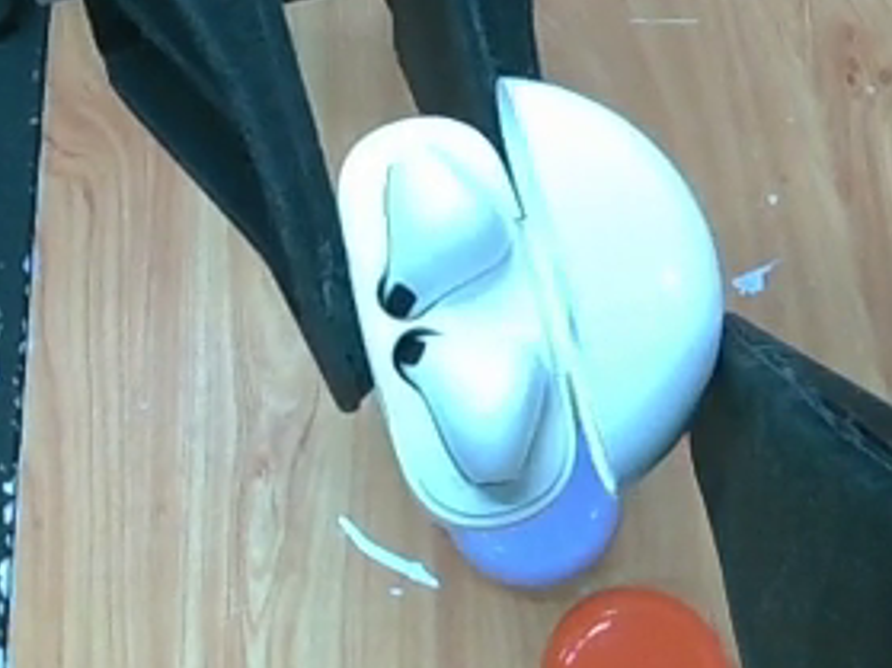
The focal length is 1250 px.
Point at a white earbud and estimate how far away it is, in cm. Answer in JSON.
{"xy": [484, 381], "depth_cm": 12.8}
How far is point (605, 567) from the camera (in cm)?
34.8
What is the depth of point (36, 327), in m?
0.393
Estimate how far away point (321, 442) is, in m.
0.370
